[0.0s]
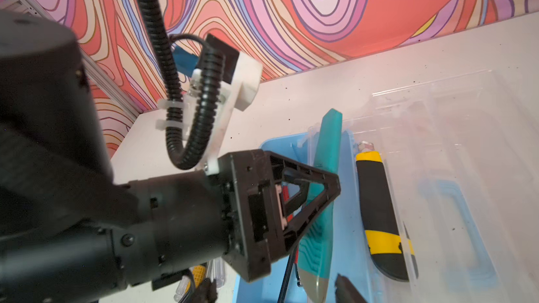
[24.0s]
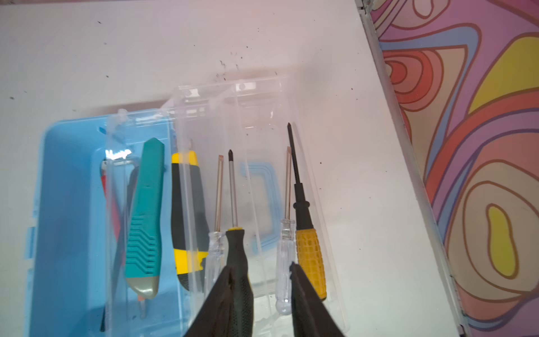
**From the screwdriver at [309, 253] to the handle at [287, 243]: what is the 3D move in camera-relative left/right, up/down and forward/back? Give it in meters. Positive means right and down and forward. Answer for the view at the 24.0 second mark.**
(-0.018, -0.005, 0.009)

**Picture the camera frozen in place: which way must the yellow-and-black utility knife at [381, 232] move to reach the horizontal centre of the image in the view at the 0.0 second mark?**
left

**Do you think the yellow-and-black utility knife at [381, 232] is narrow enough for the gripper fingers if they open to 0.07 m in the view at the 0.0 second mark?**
yes

